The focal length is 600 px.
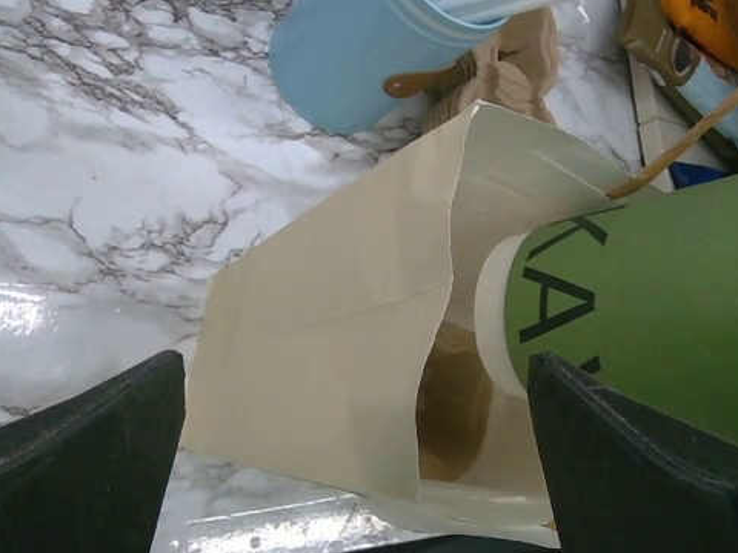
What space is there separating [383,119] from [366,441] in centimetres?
37.2

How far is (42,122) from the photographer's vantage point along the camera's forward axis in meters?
0.365

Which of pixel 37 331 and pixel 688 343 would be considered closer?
pixel 688 343

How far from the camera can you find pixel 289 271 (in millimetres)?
253

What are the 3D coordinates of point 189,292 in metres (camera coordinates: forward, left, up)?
(0.390, 0.115, -0.010)

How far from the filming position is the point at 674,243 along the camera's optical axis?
0.506 feet

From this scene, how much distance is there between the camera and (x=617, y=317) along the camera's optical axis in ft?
0.521

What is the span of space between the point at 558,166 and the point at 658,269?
0.060m

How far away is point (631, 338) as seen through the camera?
6.07 inches

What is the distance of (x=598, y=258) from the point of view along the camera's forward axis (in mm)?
171

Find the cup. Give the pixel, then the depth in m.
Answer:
(671, 315), 0.147 m

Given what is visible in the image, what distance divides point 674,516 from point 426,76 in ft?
1.185

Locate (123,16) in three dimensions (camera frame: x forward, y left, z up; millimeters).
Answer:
(403, 162, 172)

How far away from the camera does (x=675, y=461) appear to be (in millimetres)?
78

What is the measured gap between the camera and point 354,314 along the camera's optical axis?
196mm

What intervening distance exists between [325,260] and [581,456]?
5.31 inches

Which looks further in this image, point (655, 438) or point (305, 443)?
point (305, 443)

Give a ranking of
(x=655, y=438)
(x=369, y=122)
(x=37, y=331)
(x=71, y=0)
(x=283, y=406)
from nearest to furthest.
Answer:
(x=655, y=438) → (x=283, y=406) → (x=37, y=331) → (x=71, y=0) → (x=369, y=122)
